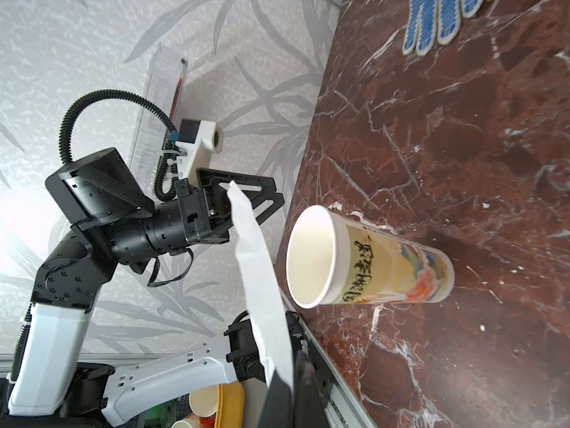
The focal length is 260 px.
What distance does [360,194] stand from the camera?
1.483ft

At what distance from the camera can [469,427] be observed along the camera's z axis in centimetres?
24.4

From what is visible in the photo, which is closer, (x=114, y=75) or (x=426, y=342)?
(x=426, y=342)

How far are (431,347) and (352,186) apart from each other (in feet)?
0.884

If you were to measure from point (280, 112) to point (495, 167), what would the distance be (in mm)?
556

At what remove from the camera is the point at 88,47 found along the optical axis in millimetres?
559

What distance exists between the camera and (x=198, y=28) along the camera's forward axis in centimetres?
61.7

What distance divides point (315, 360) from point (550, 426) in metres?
0.328

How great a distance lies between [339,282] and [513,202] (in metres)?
0.190

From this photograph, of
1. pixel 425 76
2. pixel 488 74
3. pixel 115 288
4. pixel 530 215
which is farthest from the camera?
pixel 115 288

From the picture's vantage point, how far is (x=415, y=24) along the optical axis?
15.66 inches

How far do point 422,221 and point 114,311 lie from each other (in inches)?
29.36

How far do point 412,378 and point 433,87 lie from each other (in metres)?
0.352

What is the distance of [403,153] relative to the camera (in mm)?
380

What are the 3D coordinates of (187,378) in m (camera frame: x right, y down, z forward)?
(-0.151, 0.239, 0.411)

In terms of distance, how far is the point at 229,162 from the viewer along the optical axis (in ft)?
2.306

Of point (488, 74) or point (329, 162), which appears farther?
point (329, 162)

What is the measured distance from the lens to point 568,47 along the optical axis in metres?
0.227

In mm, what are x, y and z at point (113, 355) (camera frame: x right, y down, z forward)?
(-457, 351, 707)

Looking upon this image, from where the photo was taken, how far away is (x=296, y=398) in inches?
2.93

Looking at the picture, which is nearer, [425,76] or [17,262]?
[425,76]

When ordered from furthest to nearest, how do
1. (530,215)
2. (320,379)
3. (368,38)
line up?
(368,38) > (320,379) > (530,215)

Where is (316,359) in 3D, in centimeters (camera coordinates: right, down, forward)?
(5.8, 24.5, 47.1)
